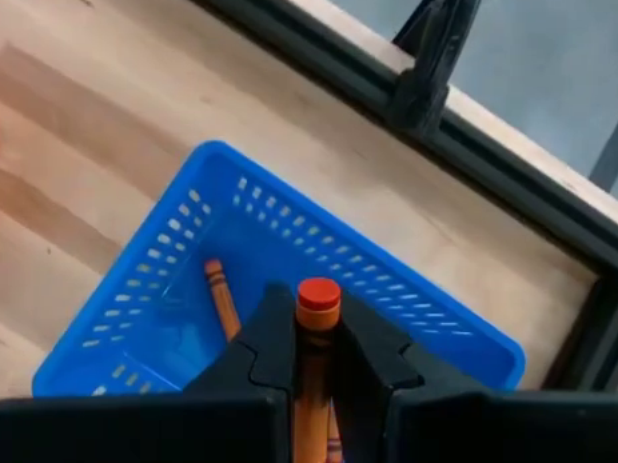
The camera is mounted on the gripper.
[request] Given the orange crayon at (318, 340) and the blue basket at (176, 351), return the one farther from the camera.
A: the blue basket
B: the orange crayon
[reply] A: the blue basket
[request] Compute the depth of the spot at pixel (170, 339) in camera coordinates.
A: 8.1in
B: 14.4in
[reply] A: 8.1in
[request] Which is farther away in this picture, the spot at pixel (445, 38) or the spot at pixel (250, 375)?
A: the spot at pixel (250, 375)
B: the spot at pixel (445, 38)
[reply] B: the spot at pixel (445, 38)
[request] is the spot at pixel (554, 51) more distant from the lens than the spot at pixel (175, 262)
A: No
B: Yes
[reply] B: Yes
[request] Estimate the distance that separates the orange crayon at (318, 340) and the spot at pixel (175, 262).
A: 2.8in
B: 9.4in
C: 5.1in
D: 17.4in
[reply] C: 5.1in
